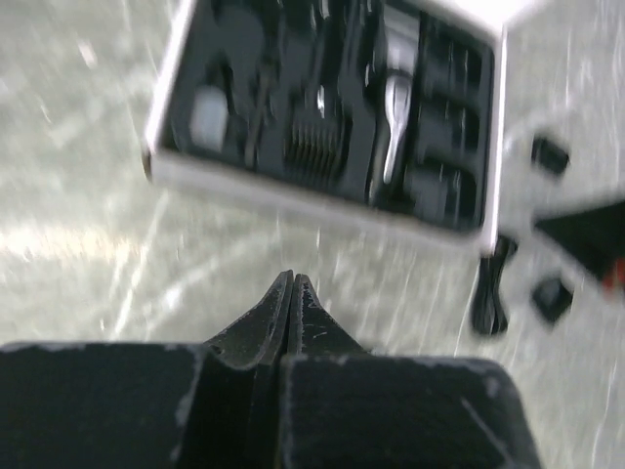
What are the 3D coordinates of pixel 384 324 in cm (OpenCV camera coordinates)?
(6.4, 7.7, 33.4)

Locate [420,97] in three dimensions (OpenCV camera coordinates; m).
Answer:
(0.091, -0.117, 0.319)

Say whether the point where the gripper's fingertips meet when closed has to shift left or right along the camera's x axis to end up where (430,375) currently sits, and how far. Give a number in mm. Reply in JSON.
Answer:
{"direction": "right", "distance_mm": 16}

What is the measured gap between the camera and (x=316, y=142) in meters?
0.272

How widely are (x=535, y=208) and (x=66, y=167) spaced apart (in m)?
0.454

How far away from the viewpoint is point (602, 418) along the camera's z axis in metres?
0.426

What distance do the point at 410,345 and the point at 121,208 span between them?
26.2 cm

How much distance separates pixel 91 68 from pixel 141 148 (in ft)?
0.213

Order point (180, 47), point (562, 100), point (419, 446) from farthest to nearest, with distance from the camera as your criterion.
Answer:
point (562, 100) > point (180, 47) > point (419, 446)

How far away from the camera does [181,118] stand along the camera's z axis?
233 mm

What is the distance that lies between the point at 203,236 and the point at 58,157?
0.358 ft

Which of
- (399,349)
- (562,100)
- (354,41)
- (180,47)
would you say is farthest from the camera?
(562,100)

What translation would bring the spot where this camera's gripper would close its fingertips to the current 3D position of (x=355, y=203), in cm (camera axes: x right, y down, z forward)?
(3.8, -4.2, 12.9)

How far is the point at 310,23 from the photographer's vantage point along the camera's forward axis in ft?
0.929

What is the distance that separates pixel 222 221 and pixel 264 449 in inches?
9.27

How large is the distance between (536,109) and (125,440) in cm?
53.8

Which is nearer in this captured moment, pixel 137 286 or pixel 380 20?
pixel 137 286

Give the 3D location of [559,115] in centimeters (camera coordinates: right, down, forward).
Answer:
(30.8, -15.0, 46.9)

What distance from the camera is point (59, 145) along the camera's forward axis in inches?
10.06

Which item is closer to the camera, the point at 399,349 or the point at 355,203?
the point at 355,203

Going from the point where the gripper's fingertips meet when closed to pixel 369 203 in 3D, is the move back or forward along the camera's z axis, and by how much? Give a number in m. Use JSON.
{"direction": "forward", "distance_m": 0.133}

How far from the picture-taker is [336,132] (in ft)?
0.917

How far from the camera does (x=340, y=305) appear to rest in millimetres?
320

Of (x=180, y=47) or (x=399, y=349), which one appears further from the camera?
(x=399, y=349)

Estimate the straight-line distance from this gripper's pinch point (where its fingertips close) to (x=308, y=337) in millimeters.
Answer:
65

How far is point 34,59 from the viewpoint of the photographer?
257 mm

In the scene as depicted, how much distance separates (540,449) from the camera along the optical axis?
38.5 cm
